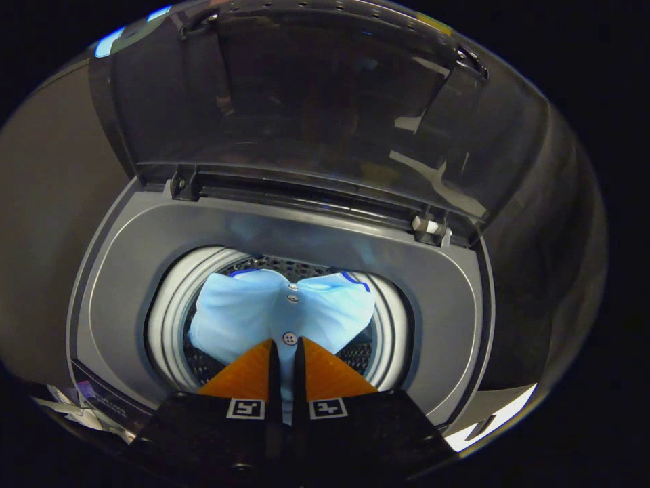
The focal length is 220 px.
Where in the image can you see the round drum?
(170,318)

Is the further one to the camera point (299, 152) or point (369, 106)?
point (299, 152)

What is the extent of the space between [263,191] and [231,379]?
0.645 ft

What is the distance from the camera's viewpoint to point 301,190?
21.6cm

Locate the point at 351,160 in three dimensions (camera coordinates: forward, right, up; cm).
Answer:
(18.2, 2.6, 8.5)

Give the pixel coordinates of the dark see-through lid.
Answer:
(312, 102)

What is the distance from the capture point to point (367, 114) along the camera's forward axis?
142 millimetres

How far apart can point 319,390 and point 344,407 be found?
0.022 meters

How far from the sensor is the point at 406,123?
143 millimetres

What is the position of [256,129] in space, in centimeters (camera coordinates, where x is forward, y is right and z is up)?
(15.9, -5.5, 11.6)

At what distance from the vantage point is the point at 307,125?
156mm

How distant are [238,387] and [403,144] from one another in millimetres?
223

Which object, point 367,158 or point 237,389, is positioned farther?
point 367,158

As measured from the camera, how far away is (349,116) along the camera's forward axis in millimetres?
146

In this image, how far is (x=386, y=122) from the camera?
14.5cm

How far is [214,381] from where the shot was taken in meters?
0.075

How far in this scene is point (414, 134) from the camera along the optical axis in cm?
15.0

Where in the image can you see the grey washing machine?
[122, 285]

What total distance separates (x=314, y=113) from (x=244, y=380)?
8.30 inches

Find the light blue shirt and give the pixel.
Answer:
(251, 312)

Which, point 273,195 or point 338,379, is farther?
point 273,195
